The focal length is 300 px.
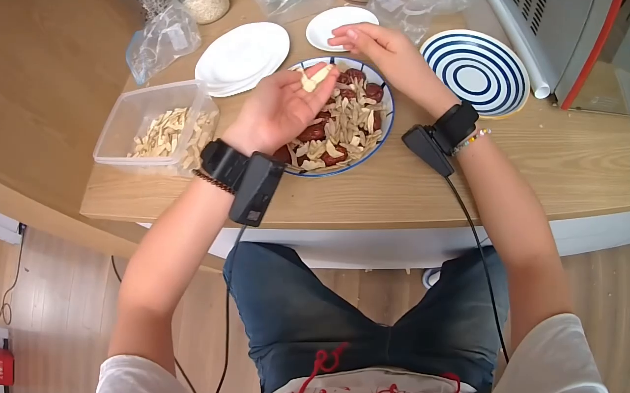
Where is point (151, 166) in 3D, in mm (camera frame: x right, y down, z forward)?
(-285, -51, 473)

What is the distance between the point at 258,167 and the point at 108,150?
0.451 meters

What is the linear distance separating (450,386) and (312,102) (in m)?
0.416

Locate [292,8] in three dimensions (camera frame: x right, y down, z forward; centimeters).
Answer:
(-3.7, -37.5, 51.9)

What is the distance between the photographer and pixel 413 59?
0.962ft

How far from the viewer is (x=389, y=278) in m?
1.129

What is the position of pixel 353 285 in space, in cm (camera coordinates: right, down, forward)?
(15.6, 35.2, 115.7)

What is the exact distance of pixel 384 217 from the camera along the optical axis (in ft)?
1.233

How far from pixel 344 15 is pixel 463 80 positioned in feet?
0.821

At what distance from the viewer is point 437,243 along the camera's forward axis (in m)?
0.846

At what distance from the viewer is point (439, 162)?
0.329 metres

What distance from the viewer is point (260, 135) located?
28.8cm

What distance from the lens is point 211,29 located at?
592 mm

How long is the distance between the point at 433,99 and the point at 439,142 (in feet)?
0.165

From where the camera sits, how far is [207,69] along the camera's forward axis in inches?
19.88

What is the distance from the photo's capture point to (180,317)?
121.2 centimetres

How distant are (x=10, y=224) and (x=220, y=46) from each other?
9.403 feet
